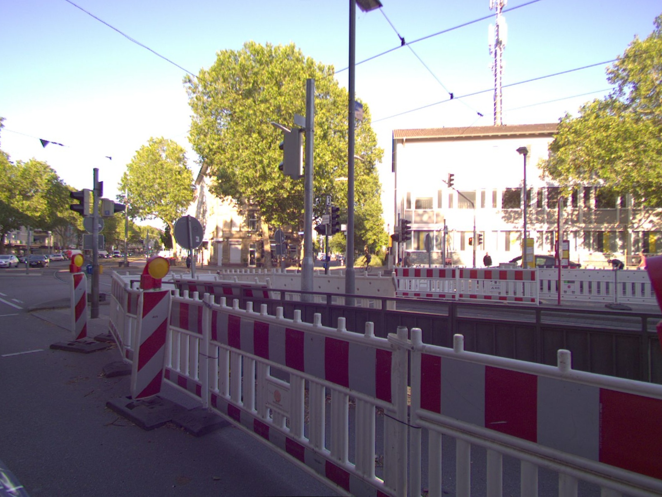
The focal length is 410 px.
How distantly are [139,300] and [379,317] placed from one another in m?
6.64

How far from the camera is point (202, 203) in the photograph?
241ft

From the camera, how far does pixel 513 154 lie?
39338 millimetres

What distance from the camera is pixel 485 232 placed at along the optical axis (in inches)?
1495

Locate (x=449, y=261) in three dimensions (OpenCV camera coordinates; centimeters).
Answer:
(1008, 110, 3582)

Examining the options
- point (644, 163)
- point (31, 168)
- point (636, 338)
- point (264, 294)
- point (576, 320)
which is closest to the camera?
point (264, 294)

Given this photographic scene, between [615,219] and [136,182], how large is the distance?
55.6 m

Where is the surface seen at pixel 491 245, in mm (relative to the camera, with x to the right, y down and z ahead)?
(14345, -267, 37908)

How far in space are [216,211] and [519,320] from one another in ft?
158

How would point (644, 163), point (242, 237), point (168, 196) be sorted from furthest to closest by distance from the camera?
point (168, 196), point (242, 237), point (644, 163)

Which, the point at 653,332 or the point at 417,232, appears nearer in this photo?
the point at 653,332

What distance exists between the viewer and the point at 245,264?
174 ft

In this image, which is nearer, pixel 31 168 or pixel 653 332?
pixel 653 332

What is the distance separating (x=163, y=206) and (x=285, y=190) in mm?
34317

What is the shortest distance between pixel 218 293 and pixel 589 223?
128 ft

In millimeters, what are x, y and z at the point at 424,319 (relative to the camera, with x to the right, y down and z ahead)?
(2206, 1635, 9998)

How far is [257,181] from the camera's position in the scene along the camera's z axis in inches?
1394

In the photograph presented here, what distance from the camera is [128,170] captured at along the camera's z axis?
59.9 m

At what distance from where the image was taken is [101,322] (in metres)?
8.67

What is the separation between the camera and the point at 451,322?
9.68 meters

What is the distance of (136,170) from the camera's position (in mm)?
57893

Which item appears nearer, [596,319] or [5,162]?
[596,319]

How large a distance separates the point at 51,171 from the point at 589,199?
8037 cm
